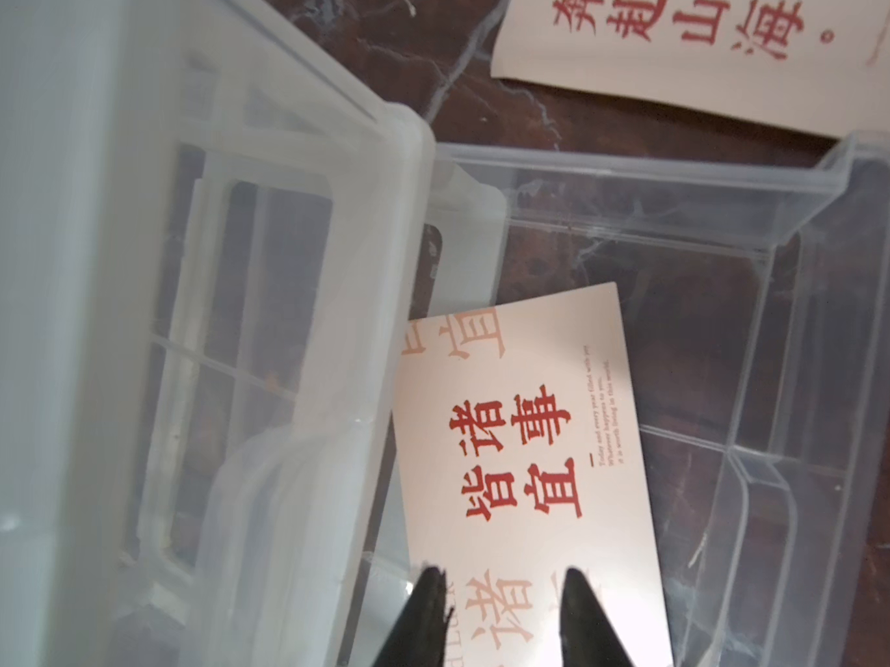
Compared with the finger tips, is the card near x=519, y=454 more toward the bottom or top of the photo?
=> top
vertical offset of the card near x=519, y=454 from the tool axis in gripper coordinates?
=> 1.0 in down
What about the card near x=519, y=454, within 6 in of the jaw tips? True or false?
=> true
